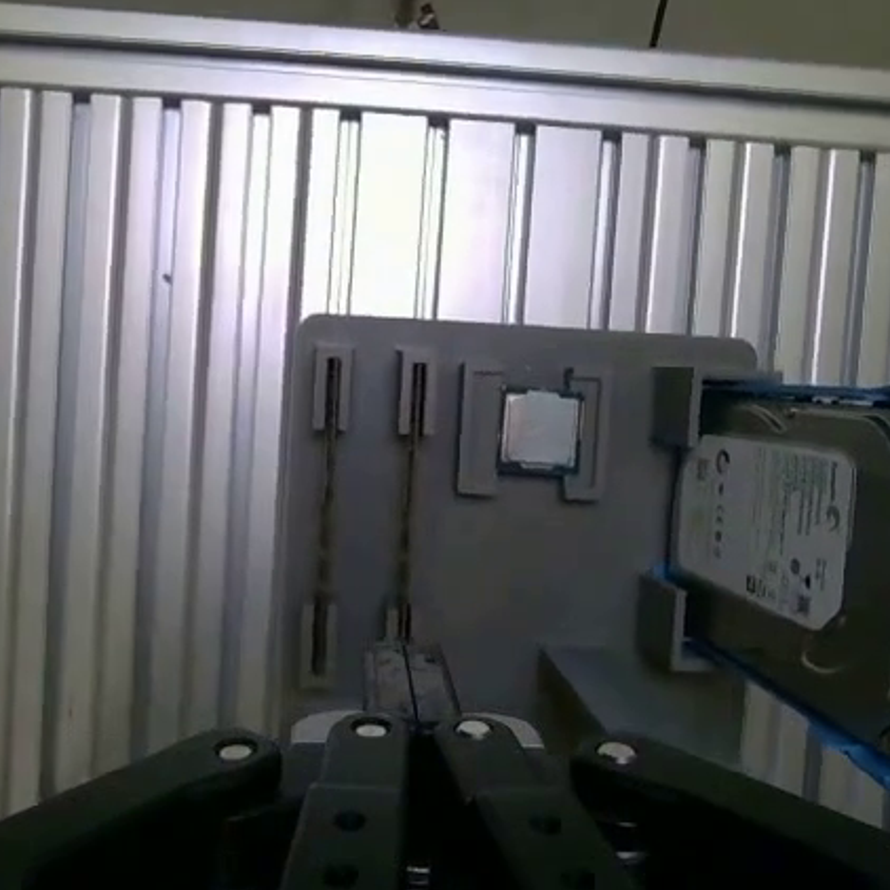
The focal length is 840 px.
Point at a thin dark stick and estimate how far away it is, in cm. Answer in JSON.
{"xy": [405, 507], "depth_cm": 36.9}
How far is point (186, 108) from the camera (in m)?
0.369
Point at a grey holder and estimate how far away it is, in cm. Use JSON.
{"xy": [511, 570], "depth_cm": 37.3}
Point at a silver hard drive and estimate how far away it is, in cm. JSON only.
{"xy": [806, 570], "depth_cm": 27.2}
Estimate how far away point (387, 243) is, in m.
0.373
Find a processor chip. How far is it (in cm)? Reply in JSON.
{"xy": [536, 429], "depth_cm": 35.9}
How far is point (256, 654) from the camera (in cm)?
38.0
